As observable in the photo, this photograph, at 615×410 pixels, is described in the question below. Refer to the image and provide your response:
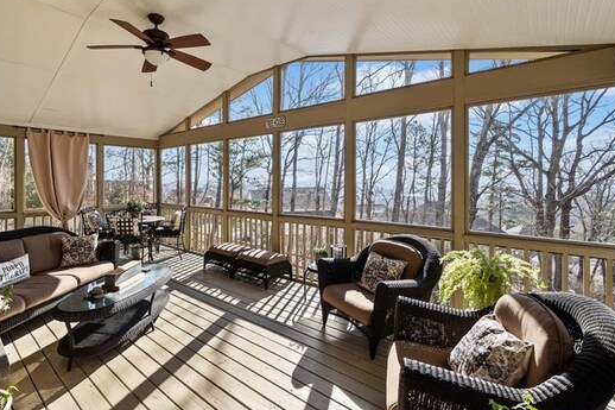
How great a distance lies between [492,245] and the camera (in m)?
3.47

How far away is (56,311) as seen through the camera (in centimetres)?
263

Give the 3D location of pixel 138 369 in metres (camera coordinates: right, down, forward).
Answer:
(-1.39, 1.35, 2.69)

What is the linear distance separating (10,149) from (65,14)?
3.73 meters

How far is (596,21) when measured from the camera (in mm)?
2566

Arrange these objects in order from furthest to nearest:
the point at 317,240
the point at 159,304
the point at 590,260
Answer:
the point at 317,240, the point at 159,304, the point at 590,260

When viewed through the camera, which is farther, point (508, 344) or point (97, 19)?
point (97, 19)

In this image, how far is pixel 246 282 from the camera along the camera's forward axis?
505 centimetres

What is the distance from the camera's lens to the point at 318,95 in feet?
16.8

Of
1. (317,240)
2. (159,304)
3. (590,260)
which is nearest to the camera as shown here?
(590,260)

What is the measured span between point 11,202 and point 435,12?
7.56 m

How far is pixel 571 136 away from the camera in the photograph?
3106 millimetres

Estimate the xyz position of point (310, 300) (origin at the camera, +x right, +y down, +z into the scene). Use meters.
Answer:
(0.04, 1.25, 4.31)

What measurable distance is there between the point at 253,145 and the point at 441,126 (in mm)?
3377

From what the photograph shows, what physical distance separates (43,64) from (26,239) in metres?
2.55

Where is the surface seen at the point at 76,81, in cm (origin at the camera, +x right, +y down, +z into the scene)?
(-364, -193, 534)

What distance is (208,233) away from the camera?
7082 mm

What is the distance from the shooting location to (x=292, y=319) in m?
3.70

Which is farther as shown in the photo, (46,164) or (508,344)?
(46,164)

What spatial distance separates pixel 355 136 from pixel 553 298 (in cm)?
327

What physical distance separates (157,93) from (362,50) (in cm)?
386

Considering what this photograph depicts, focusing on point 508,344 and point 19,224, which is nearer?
point 508,344

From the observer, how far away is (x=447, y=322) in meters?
2.23
